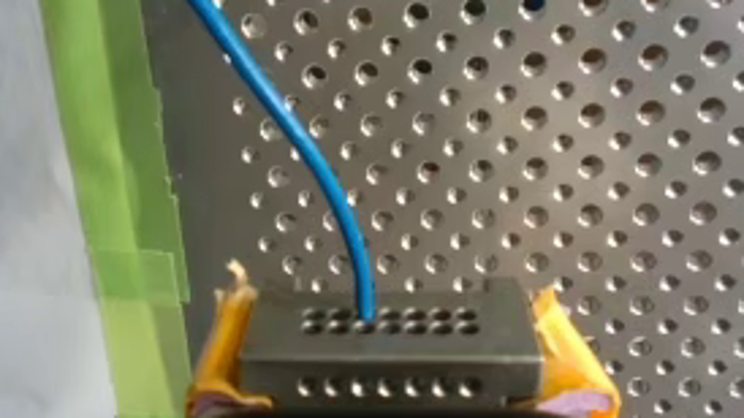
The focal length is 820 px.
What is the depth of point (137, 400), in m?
0.390
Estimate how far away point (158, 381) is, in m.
0.383
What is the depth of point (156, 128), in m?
0.323
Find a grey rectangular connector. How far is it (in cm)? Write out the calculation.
Position in the image: (392, 367)
Opposite edges: (248, 343), (536, 343)
Span in the image = 536 - 248 = 288 px
Actual span ~ 3.9 cm
Distance from the camera = focal length * actual span / span in the image = 820 * 3.9 / 288 = 11.1 cm
